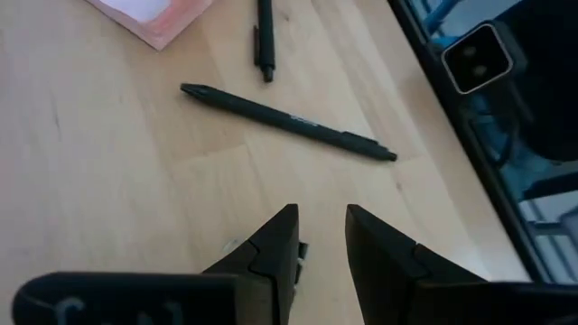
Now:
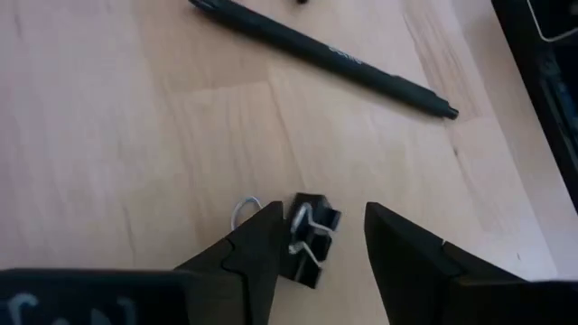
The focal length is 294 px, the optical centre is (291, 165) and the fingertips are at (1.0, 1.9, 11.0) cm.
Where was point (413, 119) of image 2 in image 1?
[362, 164]
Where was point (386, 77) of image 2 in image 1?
[337, 134]
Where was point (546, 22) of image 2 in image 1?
[462, 79]
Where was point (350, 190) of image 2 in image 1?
[315, 223]
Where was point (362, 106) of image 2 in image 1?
[321, 158]
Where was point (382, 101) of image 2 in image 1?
[336, 153]
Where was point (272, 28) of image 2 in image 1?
[246, 106]
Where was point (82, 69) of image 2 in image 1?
[103, 149]
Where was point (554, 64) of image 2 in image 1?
[472, 110]
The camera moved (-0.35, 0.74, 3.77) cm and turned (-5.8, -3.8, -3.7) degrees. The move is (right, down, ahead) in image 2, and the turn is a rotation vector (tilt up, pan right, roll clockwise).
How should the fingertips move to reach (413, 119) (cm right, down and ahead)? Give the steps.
In image 1: (362, 164)
Lens distortion: small
Without the rotation = (362, 164) rotated by (5.8, 3.8, 3.7) degrees = (384, 139)
Disparity in x = 384 − 413 = -29 px
Pixels from centre = 384 − 291 = 93 px
Depth = (focal length × move right − pixels from centre × move ahead) ÷ disparity = (294 × (-0.35) − 93 × 3.77) ÷ (-29) = (-102.9 − 350.61) ÷ (-29) = -453.51 ÷ (-29) = 15.6 cm
Right of the camera = (x − centre x) × depth ÷ focal length = (413 − 291) × 15.6 ÷ 294 = 6.5 cm
Down from the camera = (y − centre y) × depth ÷ focal length = (119 − 165) × 15.6 ÷ 294 = -2.4 cm
From the fingertips = (right, down, depth) − fingertips = (6.5, -2.4, 15.6) − (1.0, 1.9, 11.0) = (5.5, -4.3, 4.6) cm
Between the fingers? no
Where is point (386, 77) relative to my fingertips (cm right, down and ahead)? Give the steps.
In image 1: (337, 134)
Lens distortion: small
Without the rotation = (337, 134) rotated by (5.8, 3.8, 3.7) degrees = (361, 107)
Disparity in y = 107 − 77 = 30 px
Pixels from centre = 107 − 165 = -58 px
Depth = (focal length × move down − pixels from centre × move ahead) ÷ disparity = (294 × 0.74 − (-58) × 3.77) ÷ 30 = (217.56 − (-218.66)) ÷ 30 = 436.22 ÷ 30 = 14.5 cm
Right of the camera = (x − centre x) × depth ÷ focal length = (386 − 291) × 14.5 ÷ 294 = 4.7 cm
Down from the camera = (y − centre y) × depth ÷ focal length = (77 − 165) × 14.5 ÷ 294 = -4.3 cm
From the fingertips = (right, down, depth) − fingertips = (4.7, -4.3, 14.5) − (1.0, 1.9, 11.0) = (3.7, -6.2, 3.5) cm
Between the fingers? no
